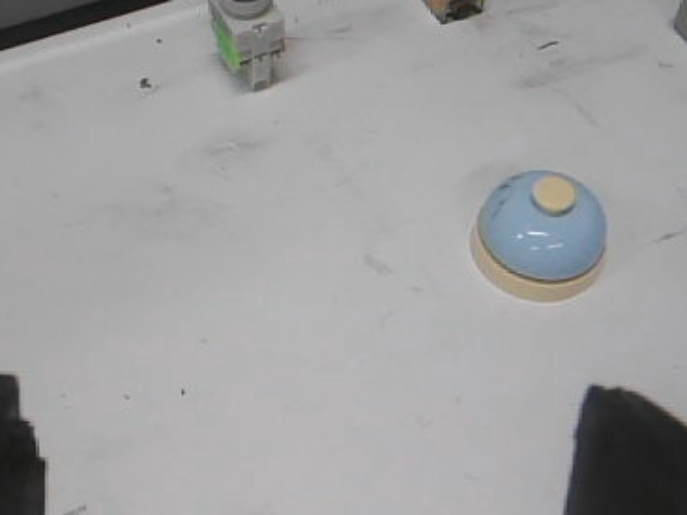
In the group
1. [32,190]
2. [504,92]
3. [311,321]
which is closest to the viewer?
[311,321]

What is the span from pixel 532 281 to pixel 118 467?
0.200m

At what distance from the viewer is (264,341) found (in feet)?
1.359

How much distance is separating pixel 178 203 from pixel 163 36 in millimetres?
124

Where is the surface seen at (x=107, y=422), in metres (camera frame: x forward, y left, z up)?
(0.388, 0.100, -0.070)

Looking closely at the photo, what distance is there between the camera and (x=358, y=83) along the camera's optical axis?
513 mm

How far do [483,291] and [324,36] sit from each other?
0.191 m

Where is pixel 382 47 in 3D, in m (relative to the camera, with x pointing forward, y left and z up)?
(0.530, -0.023, 0.122)

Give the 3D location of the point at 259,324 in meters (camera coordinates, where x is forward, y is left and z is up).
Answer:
(0.419, 0.039, -0.031)

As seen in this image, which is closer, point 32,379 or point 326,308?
point 32,379

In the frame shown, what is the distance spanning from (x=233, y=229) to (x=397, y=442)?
0.441ft

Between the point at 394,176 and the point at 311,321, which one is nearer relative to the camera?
the point at 311,321

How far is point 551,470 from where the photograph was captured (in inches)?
15.18

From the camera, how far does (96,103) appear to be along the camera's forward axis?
494 millimetres

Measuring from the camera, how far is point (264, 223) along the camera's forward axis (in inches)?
17.85

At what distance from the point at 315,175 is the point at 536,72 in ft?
0.485

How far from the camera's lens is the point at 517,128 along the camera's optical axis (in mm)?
499

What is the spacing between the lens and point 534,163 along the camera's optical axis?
1.589 feet

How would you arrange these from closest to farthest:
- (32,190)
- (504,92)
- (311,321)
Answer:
(311,321), (32,190), (504,92)

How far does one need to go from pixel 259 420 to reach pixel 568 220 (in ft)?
0.538

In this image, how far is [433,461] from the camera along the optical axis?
385 millimetres

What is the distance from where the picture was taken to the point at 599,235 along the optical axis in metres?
0.423

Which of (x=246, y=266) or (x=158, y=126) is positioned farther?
(x=158, y=126)
